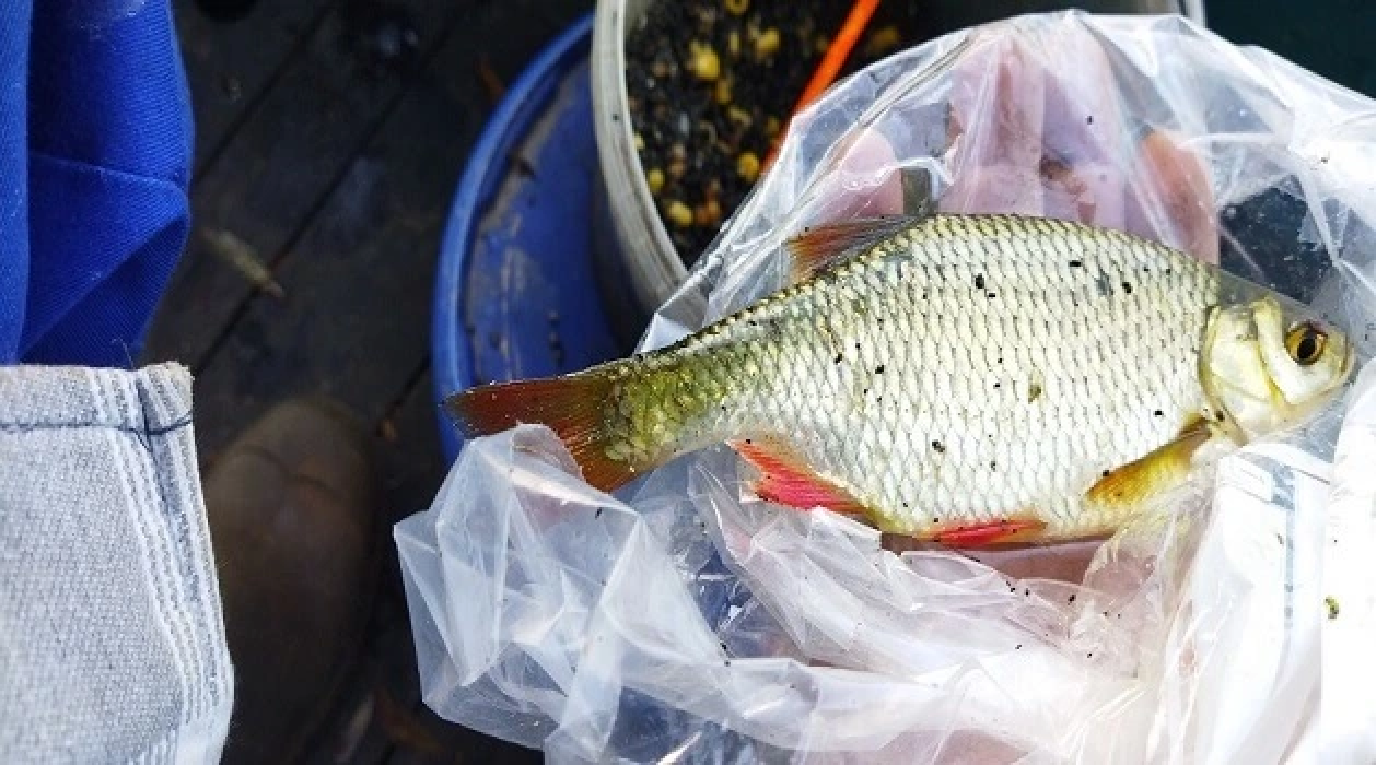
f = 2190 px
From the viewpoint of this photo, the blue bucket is 62.5 cm away.
